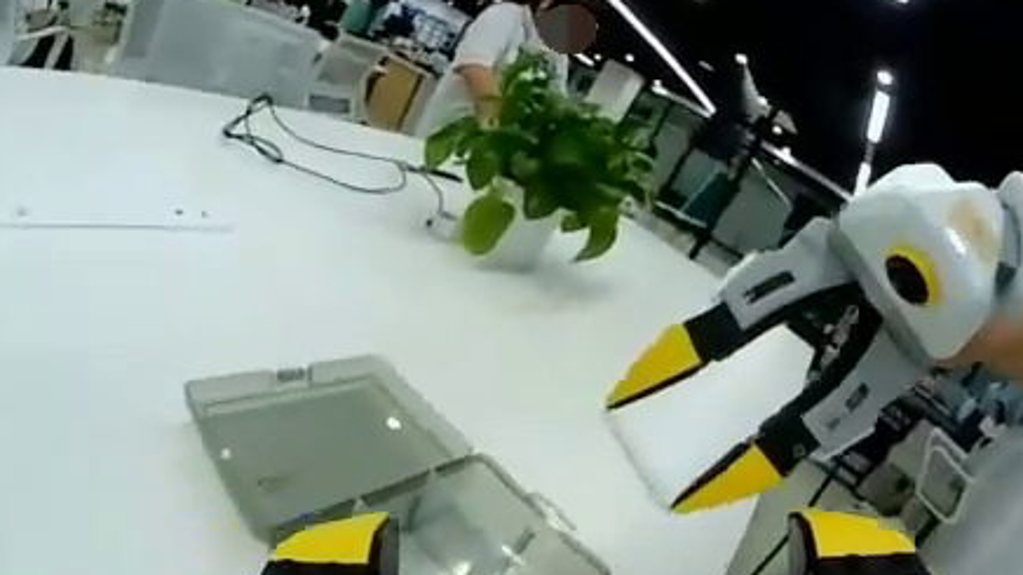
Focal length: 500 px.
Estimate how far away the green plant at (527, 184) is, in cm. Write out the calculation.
True size ≈ 27.1 cm
Endpoints: (464, 243), (603, 116)
Apparent size = sqrt((603 - 464)^2 + (243 - 116)^2) = 188 px
Depth = focal length * true size / apparent size = 500 * 27.1 / 188 = 72.1 cm
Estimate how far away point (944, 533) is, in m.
1.945
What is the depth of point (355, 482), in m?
0.246
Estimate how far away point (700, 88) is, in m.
5.267
